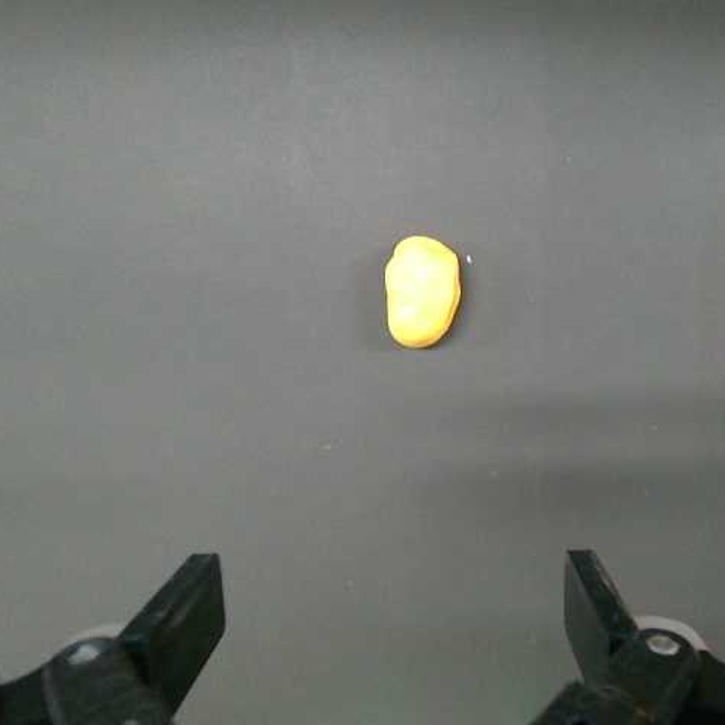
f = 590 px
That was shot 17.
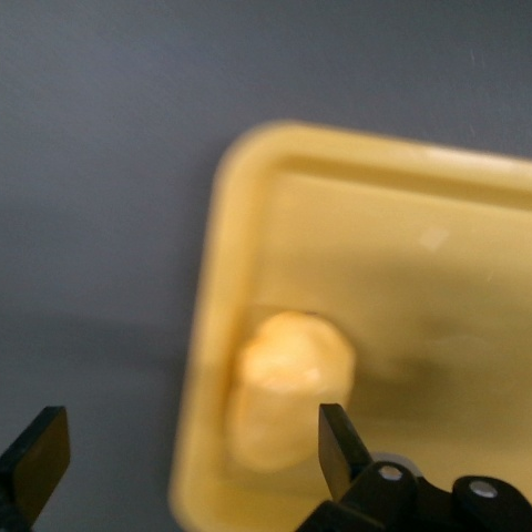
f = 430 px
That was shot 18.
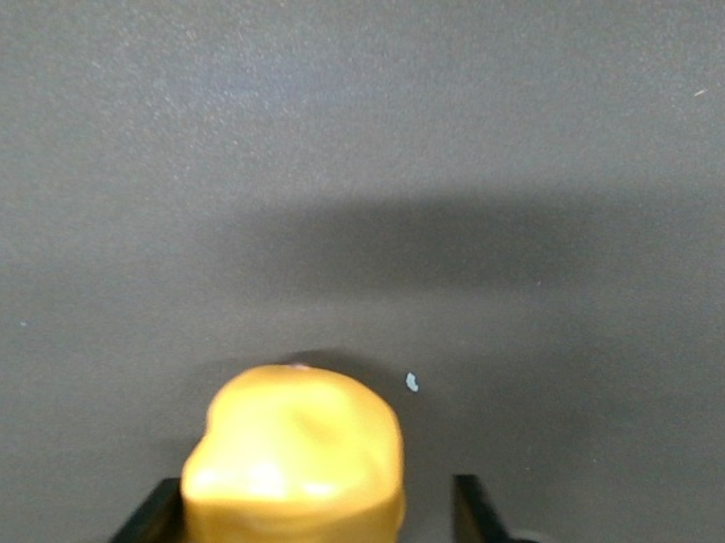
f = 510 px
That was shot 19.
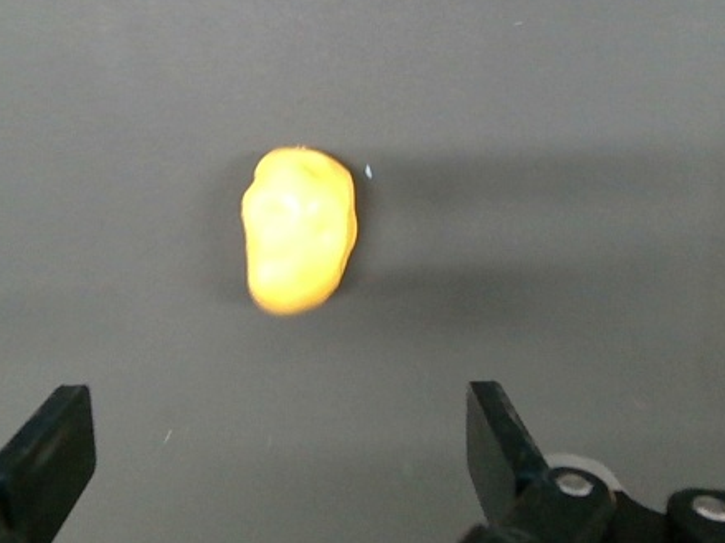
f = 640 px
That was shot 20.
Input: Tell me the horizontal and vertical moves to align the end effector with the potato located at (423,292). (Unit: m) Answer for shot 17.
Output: right by 0.003 meters and up by 0.097 meters
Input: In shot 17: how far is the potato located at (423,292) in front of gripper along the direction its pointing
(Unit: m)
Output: about 0.320 meters
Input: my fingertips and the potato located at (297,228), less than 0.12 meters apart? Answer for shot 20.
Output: no
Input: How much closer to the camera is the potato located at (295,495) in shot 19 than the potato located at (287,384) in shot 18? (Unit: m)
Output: 0.104 meters
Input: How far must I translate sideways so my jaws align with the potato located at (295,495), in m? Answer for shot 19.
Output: left by 0.004 meters
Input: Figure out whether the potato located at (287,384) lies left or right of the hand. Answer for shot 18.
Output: right
